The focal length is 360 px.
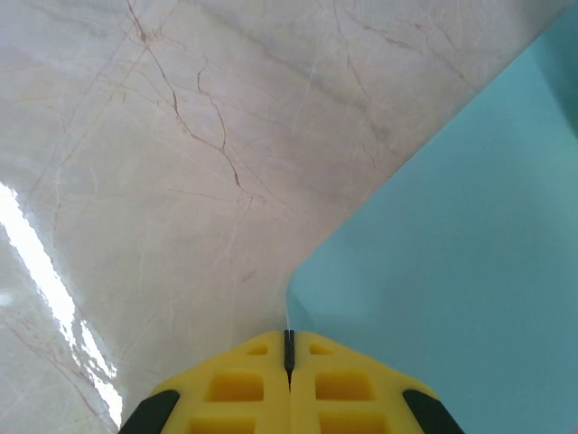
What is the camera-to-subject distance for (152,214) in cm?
10.0

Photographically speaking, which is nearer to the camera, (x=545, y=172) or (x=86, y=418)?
(x=86, y=418)

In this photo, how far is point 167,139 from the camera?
0.102 metres

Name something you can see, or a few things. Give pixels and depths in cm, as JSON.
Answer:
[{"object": "paper", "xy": [470, 253], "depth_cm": 11.1}]

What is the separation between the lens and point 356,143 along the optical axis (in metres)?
0.112

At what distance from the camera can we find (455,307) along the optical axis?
0.109 m

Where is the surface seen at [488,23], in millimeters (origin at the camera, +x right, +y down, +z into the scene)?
(72, -69, 125)

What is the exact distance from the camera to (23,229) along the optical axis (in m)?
0.094

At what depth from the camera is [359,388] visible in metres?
0.070

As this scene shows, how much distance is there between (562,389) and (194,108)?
0.143m

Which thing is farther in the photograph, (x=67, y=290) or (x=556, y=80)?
(x=556, y=80)

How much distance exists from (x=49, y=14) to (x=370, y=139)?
101 millimetres

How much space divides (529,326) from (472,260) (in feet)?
0.092

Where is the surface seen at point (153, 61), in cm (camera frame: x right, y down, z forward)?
(-3.9, -4.6, 10.4)

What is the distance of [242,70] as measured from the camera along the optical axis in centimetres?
10.8

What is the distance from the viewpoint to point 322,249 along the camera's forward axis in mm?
106

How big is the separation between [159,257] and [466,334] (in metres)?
0.095
